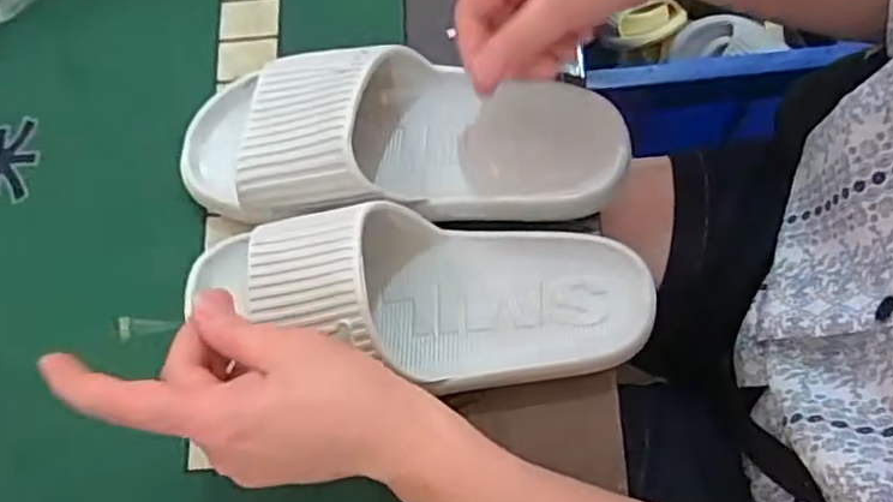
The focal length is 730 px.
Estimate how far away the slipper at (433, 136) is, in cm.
41.9
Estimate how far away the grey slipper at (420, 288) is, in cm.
39.7
